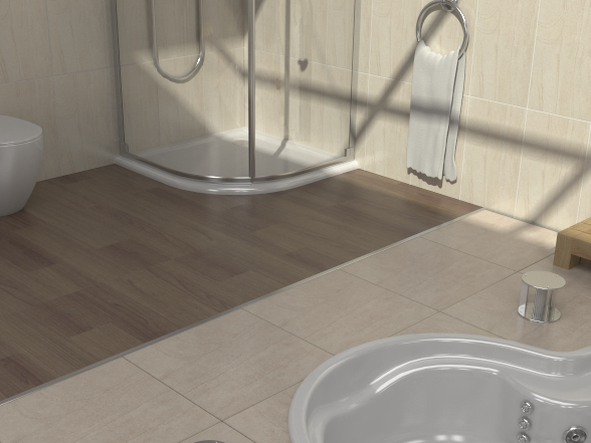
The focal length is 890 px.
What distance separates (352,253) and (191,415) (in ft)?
4.24

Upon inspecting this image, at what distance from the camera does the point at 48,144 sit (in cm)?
438

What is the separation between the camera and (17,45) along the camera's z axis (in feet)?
13.5

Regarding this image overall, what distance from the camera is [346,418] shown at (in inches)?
109

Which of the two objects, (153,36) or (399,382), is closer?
(399,382)

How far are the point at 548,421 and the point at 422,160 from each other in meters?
1.78

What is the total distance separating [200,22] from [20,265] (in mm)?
1365

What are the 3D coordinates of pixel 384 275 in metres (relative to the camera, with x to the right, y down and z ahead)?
(0.34, 0.21, 3.42)

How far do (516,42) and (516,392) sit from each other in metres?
1.67

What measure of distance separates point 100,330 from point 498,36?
83.6 inches

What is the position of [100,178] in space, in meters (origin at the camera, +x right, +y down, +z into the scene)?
(-0.97, -0.21, 4.46)

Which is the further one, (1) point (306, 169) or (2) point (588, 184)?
(1) point (306, 169)

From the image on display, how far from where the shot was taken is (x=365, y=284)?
3344 mm

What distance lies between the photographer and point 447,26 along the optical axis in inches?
160

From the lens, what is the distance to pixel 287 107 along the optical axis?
13.9 feet

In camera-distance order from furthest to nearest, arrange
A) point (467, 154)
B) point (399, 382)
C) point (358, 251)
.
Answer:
point (467, 154) → point (358, 251) → point (399, 382)

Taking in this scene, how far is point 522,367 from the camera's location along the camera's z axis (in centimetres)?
288

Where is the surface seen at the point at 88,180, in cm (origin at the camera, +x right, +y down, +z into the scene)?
(-102, -20, 442)

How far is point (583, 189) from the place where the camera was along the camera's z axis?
375 cm

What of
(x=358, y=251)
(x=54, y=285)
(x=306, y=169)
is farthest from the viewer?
(x=306, y=169)

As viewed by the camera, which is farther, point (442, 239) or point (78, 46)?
point (78, 46)

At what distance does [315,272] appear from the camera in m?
3.44

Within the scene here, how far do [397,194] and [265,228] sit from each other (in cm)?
78
